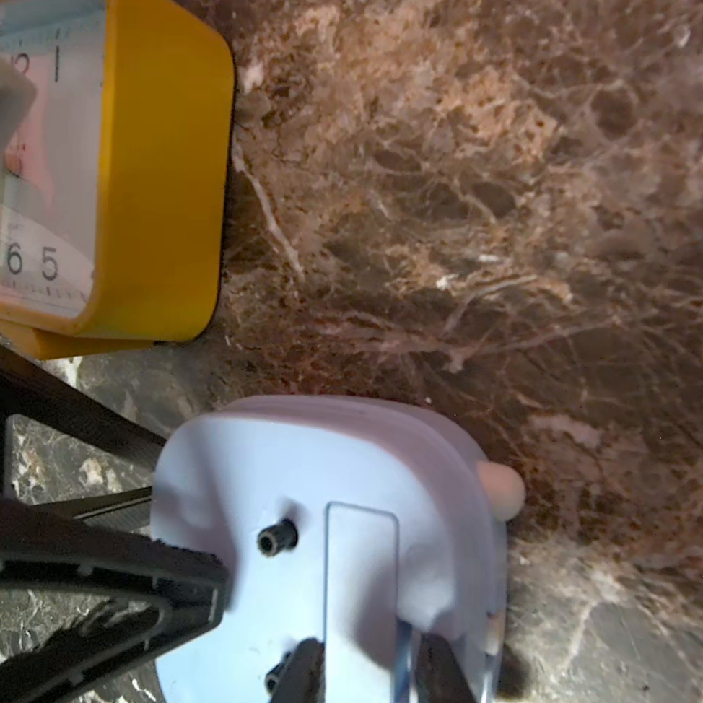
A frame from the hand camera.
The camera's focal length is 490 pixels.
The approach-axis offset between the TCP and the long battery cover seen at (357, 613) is 0.3 in.
